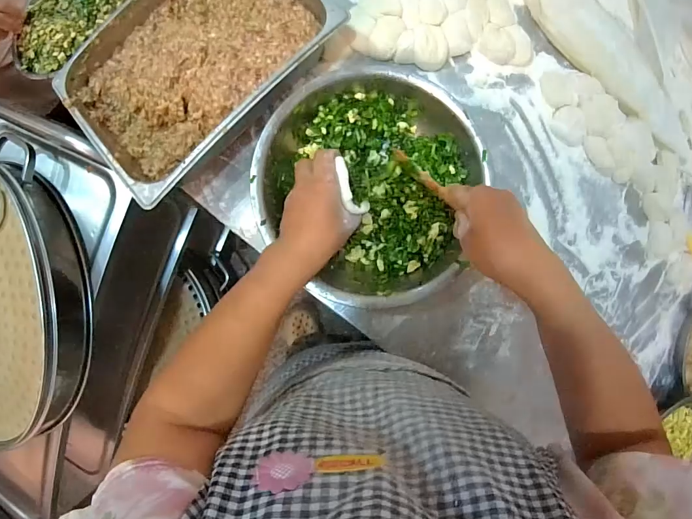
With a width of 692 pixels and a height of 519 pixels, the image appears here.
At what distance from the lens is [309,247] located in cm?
37.5

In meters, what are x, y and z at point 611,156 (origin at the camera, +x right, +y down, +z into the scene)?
(0.395, -0.143, 0.484)

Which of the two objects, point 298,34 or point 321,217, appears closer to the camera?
point 321,217

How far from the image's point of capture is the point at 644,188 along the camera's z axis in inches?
19.26

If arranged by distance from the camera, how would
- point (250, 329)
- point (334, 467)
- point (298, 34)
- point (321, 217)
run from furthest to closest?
point (298, 34)
point (321, 217)
point (250, 329)
point (334, 467)

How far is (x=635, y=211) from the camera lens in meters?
0.498

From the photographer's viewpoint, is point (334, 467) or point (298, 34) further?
point (298, 34)

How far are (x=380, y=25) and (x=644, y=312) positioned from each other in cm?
57.8

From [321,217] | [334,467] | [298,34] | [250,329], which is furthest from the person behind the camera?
[298,34]

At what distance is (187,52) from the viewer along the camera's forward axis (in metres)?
0.428

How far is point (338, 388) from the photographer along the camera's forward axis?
0.363 m

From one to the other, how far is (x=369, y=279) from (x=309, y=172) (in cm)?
13.9

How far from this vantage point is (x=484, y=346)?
0.499 metres

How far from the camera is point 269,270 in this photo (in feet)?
1.162

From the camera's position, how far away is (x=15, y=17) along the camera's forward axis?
1.196 ft

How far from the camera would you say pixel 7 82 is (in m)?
0.591

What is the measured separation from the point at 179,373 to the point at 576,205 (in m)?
0.528

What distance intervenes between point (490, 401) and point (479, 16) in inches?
20.88

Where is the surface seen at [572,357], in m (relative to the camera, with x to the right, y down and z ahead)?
(0.183, 0.081, 0.281)

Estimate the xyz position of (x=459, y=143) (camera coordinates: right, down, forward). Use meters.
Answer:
(0.135, -0.134, 0.446)

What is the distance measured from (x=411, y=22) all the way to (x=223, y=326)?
0.443m

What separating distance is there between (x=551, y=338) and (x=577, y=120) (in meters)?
0.351
